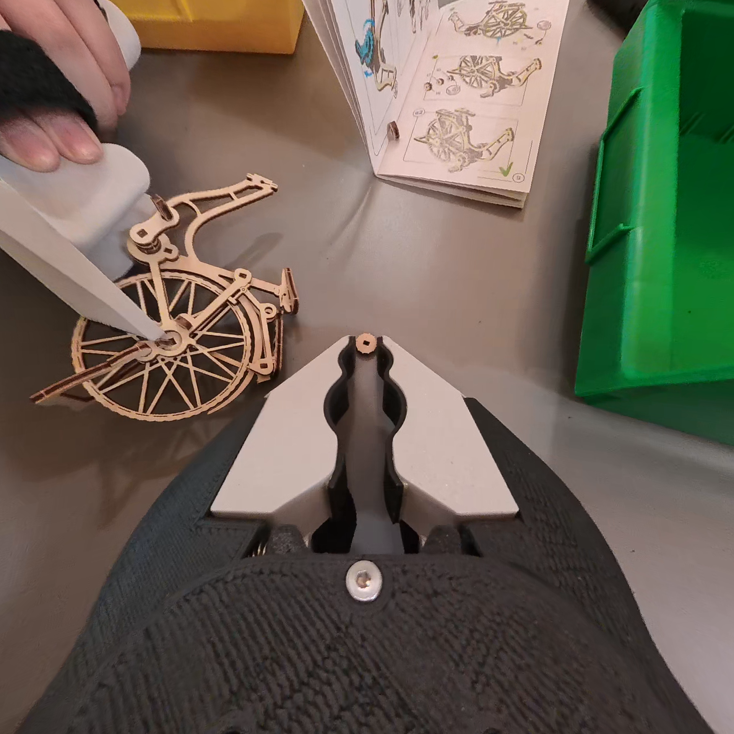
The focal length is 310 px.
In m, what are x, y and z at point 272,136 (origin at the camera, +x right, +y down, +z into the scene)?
(-0.061, -0.148, 0.198)

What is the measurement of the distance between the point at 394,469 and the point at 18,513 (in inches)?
6.98

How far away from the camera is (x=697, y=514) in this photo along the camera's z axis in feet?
0.426

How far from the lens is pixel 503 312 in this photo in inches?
6.26

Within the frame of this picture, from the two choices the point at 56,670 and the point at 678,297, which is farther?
the point at 678,297

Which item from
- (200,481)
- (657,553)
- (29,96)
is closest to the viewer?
(200,481)

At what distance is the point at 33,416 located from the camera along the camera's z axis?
0.148 m

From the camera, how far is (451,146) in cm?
18.2

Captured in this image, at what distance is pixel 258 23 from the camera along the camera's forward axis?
0.197 meters

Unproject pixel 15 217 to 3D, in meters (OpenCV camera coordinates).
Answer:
(-0.112, -0.048, 0.098)

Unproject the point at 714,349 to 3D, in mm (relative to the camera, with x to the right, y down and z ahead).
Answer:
(168, -9, 149)

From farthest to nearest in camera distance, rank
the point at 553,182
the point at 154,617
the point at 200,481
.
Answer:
1. the point at 553,182
2. the point at 200,481
3. the point at 154,617

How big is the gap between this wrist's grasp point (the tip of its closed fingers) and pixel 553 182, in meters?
0.149

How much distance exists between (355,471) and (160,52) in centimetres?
32.2

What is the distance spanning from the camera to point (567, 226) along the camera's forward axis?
0.567 feet

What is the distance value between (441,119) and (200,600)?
0.803 feet

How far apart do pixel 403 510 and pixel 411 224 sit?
155 millimetres

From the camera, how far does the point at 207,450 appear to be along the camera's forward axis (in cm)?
7.9

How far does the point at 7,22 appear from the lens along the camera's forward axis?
0.106m

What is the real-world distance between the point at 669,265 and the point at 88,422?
249 millimetres

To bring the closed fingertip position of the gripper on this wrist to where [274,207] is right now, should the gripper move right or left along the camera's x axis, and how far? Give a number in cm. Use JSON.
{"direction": "left", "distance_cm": 5.4}

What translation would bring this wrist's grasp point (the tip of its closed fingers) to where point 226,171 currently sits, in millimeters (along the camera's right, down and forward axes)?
(-87, -107, 37)

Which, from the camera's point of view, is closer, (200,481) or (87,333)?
(200,481)

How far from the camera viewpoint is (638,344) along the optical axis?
99 millimetres

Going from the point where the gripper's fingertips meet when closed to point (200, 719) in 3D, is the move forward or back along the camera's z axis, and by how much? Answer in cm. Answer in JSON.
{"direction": "back", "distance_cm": 11.6}

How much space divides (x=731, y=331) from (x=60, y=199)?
296 millimetres

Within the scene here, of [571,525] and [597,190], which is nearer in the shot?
[571,525]
